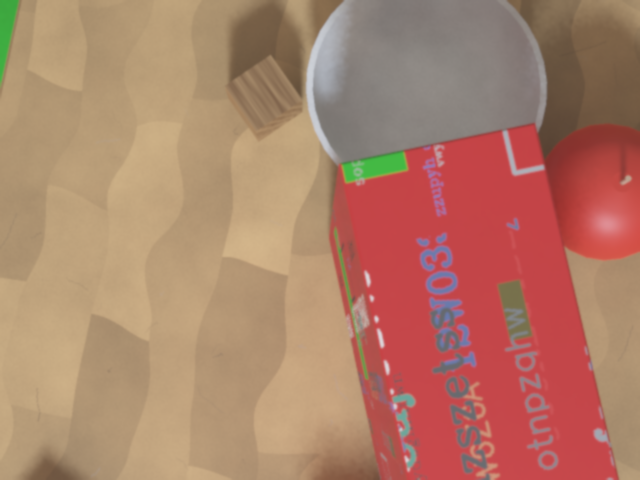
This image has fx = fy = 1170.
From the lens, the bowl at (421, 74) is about 59 cm away.
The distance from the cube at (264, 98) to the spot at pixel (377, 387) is 19 cm.
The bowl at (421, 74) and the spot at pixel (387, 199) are 23 cm apart.
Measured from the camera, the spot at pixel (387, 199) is 37 cm away.
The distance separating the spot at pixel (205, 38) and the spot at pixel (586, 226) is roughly 21 cm.
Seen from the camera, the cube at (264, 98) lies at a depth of 56 cm.
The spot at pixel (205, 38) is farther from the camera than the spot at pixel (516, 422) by 23 cm.
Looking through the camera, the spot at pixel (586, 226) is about 54 cm away.
